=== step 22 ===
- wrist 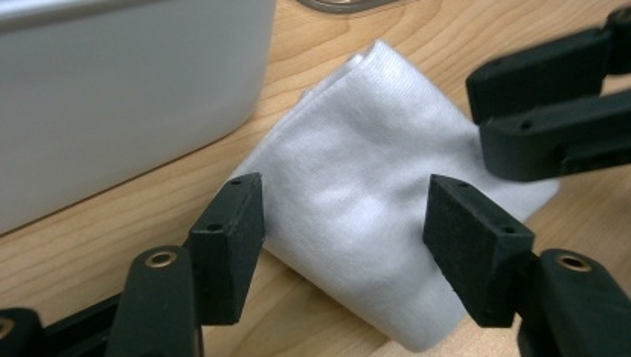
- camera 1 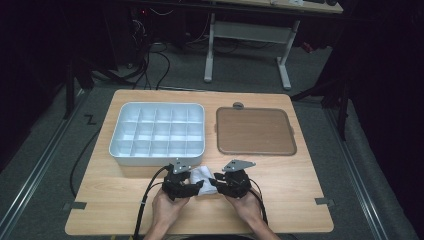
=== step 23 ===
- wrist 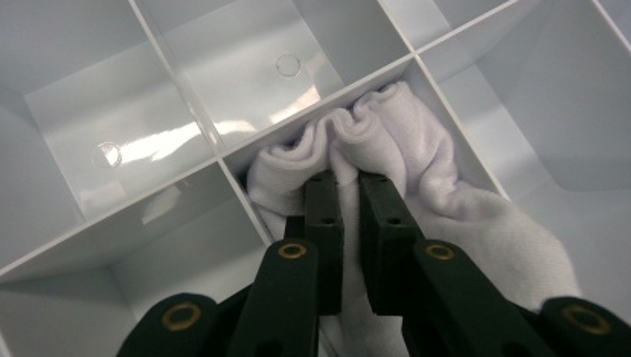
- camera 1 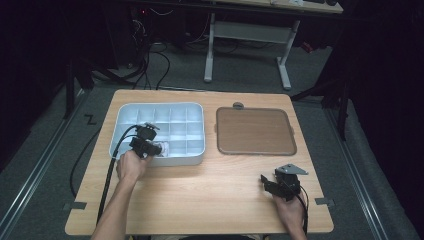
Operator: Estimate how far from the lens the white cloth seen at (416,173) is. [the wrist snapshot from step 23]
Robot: 0.129 metres
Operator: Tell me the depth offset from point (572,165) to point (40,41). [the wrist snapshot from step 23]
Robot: -0.038 metres
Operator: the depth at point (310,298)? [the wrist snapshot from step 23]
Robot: 0.058 metres
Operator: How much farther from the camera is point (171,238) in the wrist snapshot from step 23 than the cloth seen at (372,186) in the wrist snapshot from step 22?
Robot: 0.051 metres
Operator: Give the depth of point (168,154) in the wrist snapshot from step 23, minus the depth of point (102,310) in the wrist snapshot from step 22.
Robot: 0.141 metres
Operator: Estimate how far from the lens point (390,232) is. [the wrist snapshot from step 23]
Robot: 0.078 metres
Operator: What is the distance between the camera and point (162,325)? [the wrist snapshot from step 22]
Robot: 0.054 metres
